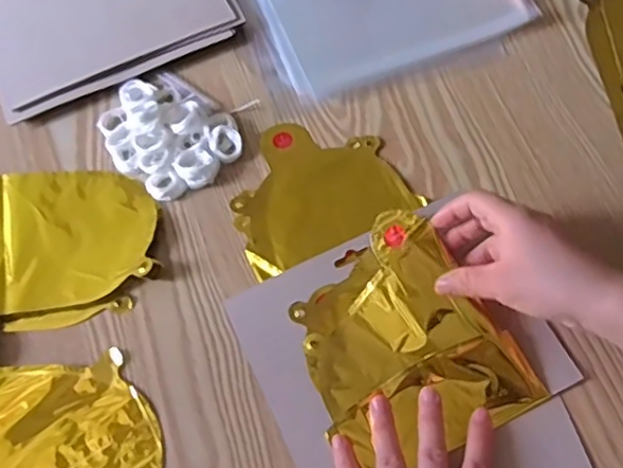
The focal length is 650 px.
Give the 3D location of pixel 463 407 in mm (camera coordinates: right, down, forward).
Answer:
(101, 115, 415)

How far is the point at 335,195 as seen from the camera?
50.9 centimetres

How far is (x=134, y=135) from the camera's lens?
1.752 ft

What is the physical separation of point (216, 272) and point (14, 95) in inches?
9.33

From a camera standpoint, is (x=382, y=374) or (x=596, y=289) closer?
(x=596, y=289)

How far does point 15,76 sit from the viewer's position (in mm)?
589

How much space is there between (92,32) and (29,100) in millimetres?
80

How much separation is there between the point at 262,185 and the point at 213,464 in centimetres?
21.1

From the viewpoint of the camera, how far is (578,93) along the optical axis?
52.0 cm

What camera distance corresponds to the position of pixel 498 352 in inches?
16.60

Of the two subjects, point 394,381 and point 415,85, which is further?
point 415,85

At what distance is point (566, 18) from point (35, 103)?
446 millimetres

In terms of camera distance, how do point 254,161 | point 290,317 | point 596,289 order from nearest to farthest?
point 596,289
point 290,317
point 254,161

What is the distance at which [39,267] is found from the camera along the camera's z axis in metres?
0.510

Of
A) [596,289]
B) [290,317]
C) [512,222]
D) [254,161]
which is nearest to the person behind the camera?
[596,289]

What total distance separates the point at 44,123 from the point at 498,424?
433mm

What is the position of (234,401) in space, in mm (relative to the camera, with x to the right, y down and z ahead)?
(-51, 114, 440)

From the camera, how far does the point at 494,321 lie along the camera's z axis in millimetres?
427

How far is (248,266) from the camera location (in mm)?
488

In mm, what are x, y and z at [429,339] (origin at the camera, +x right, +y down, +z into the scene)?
(81, 72, 432)

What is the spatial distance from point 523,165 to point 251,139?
0.703 feet

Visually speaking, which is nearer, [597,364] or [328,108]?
[597,364]

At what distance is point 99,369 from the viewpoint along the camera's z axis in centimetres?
47.0
